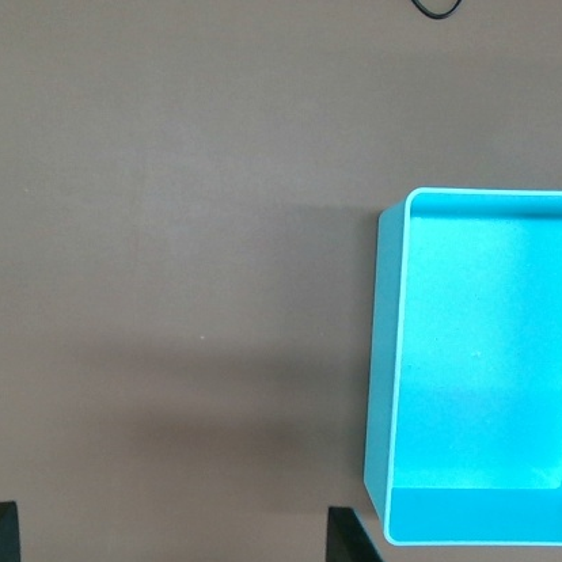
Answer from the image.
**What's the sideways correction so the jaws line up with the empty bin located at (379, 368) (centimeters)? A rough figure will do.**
18 cm right

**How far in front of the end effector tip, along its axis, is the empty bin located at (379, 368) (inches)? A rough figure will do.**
14 in

